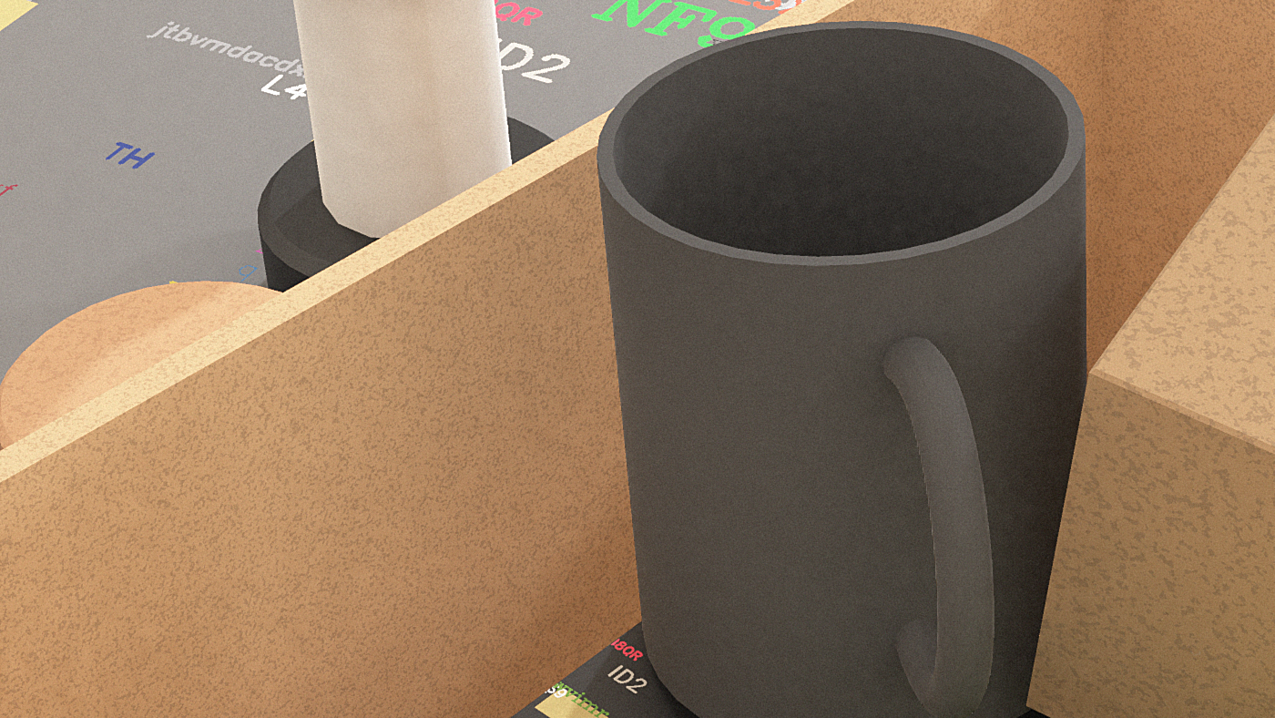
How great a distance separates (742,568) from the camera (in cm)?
63.1

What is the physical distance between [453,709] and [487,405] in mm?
77

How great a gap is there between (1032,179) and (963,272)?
0.215 feet

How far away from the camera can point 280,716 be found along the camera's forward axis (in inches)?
28.08

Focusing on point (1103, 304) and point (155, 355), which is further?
point (1103, 304)

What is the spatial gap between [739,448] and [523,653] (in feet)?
0.533

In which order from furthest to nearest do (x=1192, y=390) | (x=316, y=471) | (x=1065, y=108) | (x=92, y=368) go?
(x=92, y=368) > (x=316, y=471) > (x=1065, y=108) > (x=1192, y=390)

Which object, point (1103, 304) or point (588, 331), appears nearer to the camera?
point (588, 331)

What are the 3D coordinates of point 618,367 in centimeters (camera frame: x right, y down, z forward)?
(-0.4, 0.2, 64.5)

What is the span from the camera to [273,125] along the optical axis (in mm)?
1049

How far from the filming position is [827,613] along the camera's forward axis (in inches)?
24.81

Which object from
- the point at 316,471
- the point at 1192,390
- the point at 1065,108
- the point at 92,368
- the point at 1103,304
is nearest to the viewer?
the point at 1192,390

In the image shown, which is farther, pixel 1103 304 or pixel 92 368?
pixel 1103 304

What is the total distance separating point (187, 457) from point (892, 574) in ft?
0.469

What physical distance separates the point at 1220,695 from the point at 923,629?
0.057m

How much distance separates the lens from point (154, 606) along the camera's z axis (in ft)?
2.208

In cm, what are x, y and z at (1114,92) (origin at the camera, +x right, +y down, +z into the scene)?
(11.8, -6.6, 83.3)

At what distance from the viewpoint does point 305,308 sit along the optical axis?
0.670 metres

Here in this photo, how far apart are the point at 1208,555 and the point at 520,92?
1.640 ft

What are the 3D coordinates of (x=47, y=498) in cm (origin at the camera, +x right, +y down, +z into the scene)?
(-11.3, 2.7, 64.1)

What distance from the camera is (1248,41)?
79.0 cm

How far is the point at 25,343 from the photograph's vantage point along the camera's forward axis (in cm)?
96.2

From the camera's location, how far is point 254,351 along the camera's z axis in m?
0.664
